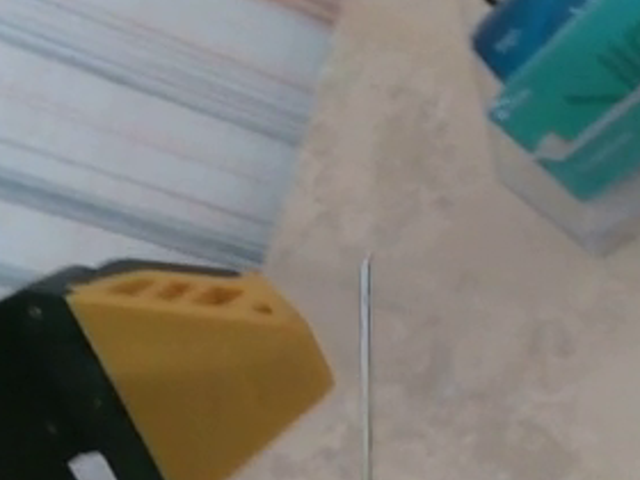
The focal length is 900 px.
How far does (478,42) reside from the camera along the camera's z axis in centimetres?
36.3

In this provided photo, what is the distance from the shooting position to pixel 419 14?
585 mm

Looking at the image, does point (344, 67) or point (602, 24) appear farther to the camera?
point (344, 67)

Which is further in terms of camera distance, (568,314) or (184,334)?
(568,314)

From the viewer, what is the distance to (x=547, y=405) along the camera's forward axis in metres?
0.352

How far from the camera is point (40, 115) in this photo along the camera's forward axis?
731 mm

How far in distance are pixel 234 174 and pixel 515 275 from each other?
0.422m

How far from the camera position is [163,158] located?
76.6cm

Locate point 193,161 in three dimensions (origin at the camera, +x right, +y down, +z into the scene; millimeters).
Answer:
(-105, -65, 773)

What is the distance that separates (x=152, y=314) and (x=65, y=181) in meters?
0.577

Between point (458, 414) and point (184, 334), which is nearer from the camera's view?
point (184, 334)

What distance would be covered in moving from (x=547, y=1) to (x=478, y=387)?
0.167 metres

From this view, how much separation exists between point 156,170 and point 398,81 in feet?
0.856

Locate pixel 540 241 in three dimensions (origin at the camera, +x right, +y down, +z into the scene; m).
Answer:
(0.096, 0.001, 0.390)

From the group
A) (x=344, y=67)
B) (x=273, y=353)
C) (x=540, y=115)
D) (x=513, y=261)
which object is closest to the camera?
(x=273, y=353)

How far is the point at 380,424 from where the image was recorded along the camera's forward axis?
1.556ft

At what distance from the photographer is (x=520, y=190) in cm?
40.4

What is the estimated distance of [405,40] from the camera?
1.948ft

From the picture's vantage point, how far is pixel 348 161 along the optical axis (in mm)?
629

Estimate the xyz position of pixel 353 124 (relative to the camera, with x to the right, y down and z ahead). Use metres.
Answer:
(0.024, -0.079, 0.639)

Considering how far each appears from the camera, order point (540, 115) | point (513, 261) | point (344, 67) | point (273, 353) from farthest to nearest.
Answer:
point (344, 67) → point (513, 261) → point (540, 115) → point (273, 353)

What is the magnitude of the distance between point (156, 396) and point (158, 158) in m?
0.580

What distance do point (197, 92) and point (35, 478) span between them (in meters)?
0.590
